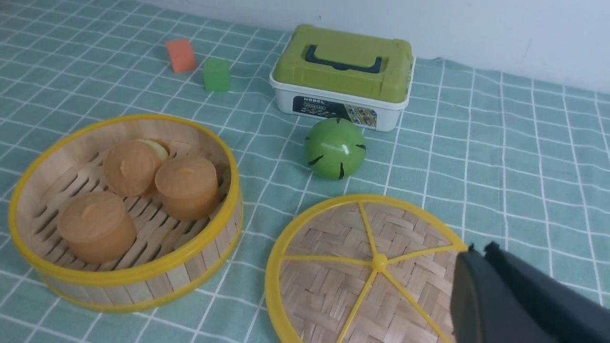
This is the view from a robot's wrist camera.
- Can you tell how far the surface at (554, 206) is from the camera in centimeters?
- 53.7 cm
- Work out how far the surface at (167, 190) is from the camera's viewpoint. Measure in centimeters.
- 44.7 cm
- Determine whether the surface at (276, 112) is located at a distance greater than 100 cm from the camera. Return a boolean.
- false
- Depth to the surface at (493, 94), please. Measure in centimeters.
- 69.1 cm
